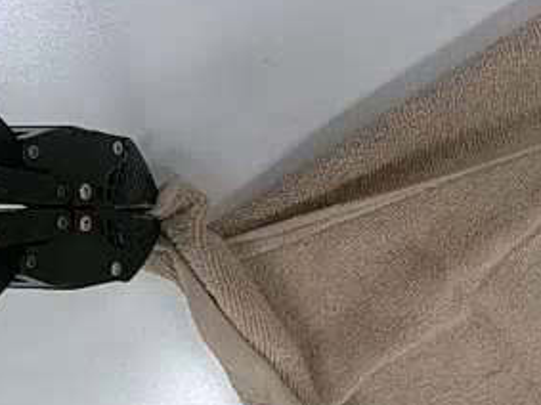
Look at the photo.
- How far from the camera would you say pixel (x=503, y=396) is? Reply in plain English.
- About 27.8 centimeters.
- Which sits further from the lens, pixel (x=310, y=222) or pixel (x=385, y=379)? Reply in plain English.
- Pixel (x=385, y=379).
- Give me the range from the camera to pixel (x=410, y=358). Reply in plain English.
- I'd estimate 26.7 centimeters.
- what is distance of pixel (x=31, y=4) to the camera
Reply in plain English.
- It's roughly 22.5 centimeters from the lens.
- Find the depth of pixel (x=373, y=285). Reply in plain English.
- Maybe 25.3 centimeters.
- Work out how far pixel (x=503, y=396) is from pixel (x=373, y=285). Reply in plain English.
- About 13.3 centimeters.
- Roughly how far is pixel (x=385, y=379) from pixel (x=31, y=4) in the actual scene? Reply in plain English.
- My estimate is 30.5 centimeters.
